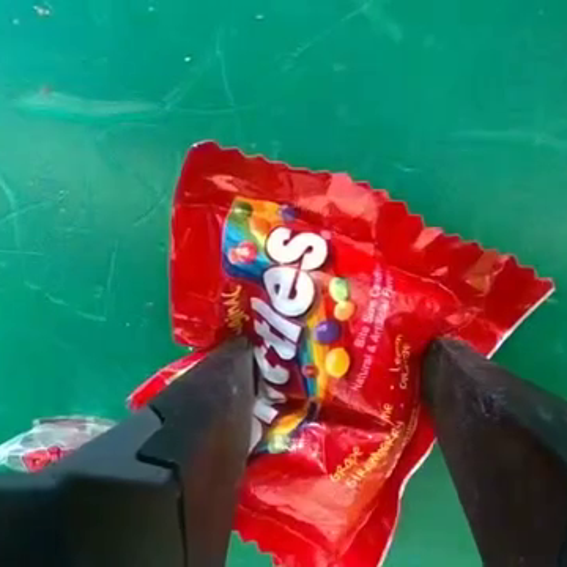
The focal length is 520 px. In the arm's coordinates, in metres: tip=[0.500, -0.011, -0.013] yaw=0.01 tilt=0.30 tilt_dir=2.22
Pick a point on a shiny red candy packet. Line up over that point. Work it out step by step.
Shiny red candy packet: pixel (315, 273)
Where the gripper would land: (354, 367)
Error right in the picture ≈ -0.005 m
Error up in the picture ≈ 0.022 m
Picture right, in the arm's axes = (cos(yaw), sin(yaw)) = (cos(0.01), sin(0.01)) = (1.000, 0.010)
Picture up, in the arm's axes = (-sin(yaw), cos(yaw)) = (-0.010, 1.000)
Move = error right × picture right + error up × picture up = -0.005 × (1.000, 0.010) + 0.022 × (-0.010, 1.000) = (-0.005, 0.022) m
Goal = tip + move = (0.500, -0.011) + (-0.005, 0.022) = (0.495, 0.011) m
Length of the move = √((-0.005)² + 0.022²) = 0.023 m
Lined up before moving (within 0.02 m)? 0.023 ≥ 0.02, so no
